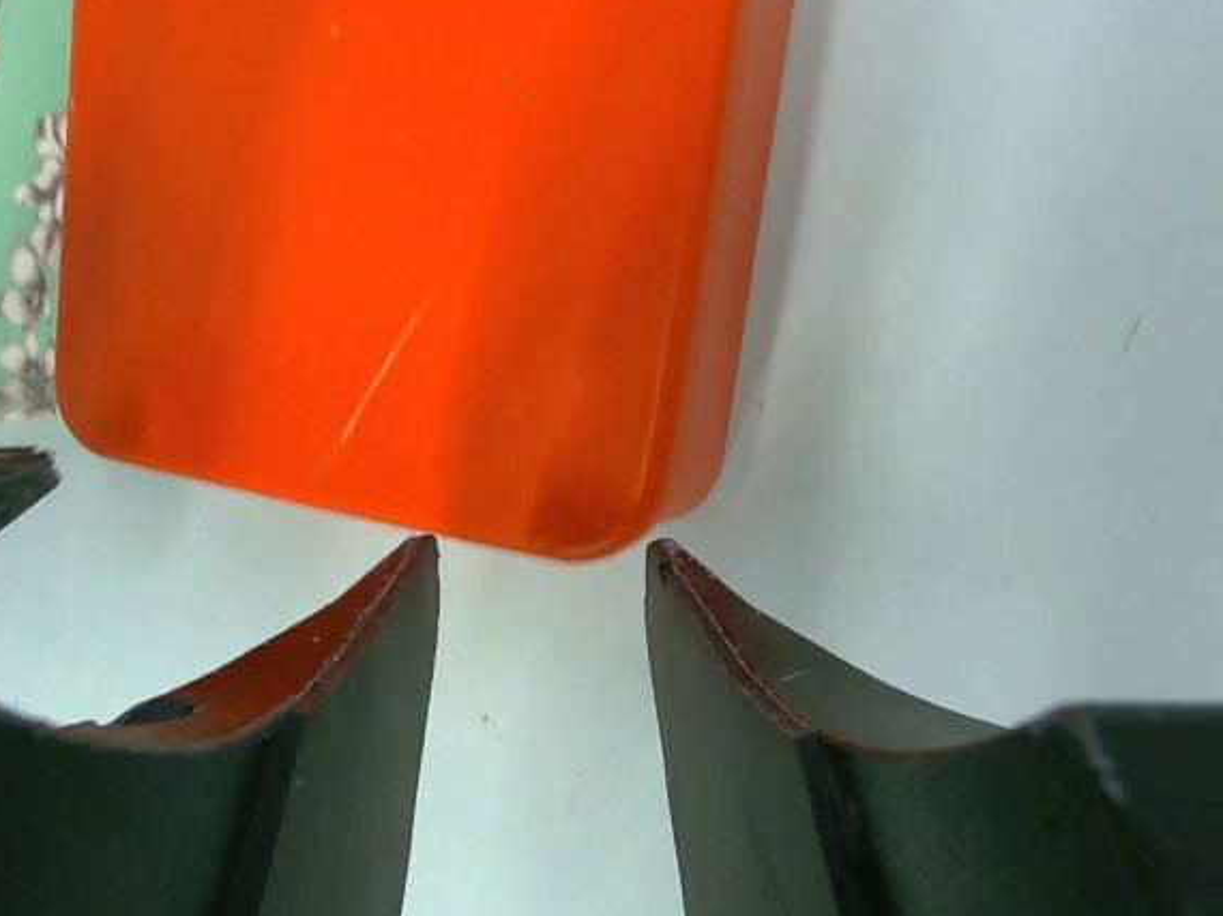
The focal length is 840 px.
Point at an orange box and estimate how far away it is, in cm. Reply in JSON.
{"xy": [415, 198], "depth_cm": 19.1}
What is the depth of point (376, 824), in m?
0.099
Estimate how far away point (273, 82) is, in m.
0.207
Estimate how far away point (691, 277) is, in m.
0.171
